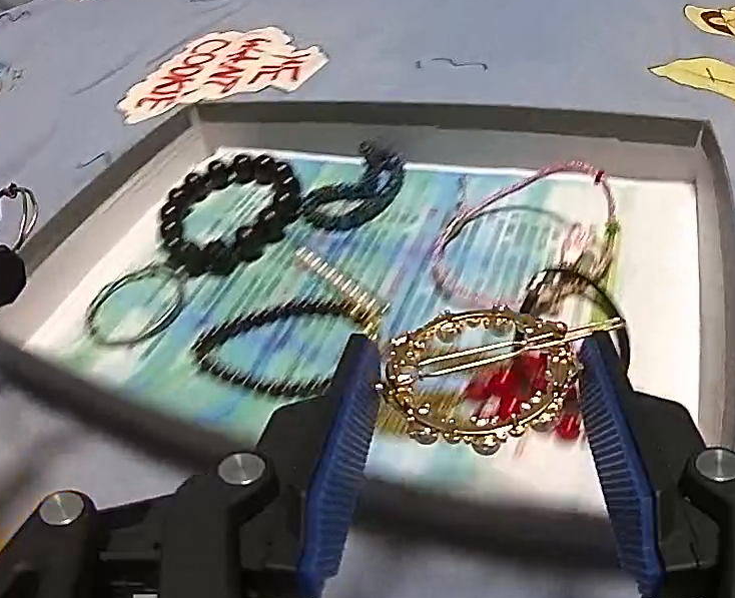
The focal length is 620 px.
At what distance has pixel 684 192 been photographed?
0.253m

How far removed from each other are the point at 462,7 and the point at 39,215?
36.9 centimetres

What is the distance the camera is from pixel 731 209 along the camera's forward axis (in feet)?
0.628

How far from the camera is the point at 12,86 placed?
1.604ft

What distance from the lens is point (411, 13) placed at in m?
0.474

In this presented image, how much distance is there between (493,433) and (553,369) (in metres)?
0.031

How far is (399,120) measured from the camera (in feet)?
0.992

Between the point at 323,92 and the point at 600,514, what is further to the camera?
the point at 323,92

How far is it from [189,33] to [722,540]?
1.845 ft

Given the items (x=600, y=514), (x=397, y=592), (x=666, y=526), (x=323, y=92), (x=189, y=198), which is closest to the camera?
(x=666, y=526)

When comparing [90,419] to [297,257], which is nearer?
[90,419]

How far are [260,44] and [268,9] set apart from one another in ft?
0.319

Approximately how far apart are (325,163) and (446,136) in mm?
70

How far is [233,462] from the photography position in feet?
0.281

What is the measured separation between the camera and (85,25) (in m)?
0.568

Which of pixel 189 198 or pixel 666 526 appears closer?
pixel 666 526

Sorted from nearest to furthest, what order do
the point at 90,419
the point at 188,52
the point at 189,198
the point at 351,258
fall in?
the point at 90,419 < the point at 351,258 < the point at 189,198 < the point at 188,52

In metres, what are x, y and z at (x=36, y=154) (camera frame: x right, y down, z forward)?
(-0.246, -0.093, 0.397)

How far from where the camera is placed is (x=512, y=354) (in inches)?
8.40

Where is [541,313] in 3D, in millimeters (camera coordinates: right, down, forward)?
(64, 6, 224)

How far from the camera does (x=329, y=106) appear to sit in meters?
0.314

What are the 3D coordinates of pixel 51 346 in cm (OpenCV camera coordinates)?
(-14.7, 2.6, 26.0)

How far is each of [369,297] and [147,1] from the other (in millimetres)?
540
